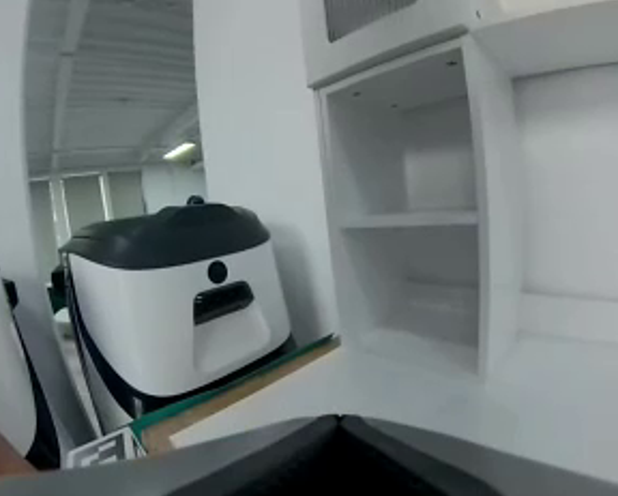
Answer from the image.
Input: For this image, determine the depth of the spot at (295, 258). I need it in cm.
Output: 109.5 cm
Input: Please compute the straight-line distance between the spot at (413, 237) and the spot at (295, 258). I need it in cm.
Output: 46.5 cm
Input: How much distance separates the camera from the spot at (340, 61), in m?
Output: 0.502 m
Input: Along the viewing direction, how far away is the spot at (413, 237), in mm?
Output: 737 mm
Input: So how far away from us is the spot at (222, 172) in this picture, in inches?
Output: 54.8 in
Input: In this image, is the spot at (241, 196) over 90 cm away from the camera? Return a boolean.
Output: true
